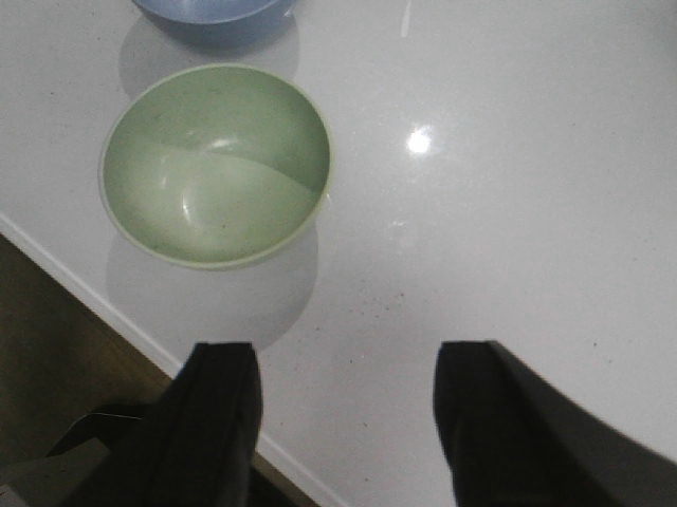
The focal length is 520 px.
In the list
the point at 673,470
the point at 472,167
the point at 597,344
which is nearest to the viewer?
the point at 673,470

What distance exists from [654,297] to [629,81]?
6.56 inches

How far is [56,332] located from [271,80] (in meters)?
0.96

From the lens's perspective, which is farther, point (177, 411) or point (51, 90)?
point (51, 90)

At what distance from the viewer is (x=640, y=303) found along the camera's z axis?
0.33 metres

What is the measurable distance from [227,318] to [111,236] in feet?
0.32

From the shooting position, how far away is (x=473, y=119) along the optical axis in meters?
0.38

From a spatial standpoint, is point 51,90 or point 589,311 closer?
point 589,311

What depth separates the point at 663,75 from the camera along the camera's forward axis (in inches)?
15.52

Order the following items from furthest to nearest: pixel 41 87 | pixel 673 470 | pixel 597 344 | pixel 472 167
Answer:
pixel 41 87
pixel 472 167
pixel 597 344
pixel 673 470

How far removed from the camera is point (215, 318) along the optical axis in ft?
1.07

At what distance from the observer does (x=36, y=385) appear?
103.3 centimetres

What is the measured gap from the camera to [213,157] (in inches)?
13.67

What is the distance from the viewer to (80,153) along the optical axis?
1.210 feet

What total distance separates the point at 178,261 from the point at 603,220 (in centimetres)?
27.4

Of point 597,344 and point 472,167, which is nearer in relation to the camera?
point 597,344

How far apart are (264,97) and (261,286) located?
0.393 feet

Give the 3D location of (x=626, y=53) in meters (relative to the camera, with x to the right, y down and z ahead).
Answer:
(0.223, -0.144, 0.402)

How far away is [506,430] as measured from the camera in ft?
0.28

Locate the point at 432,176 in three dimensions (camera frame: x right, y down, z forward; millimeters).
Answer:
(68, -45, 363)

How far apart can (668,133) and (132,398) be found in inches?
38.70

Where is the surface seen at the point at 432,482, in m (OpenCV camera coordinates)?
(0.054, 0.135, 0.294)

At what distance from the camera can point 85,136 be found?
0.37 metres
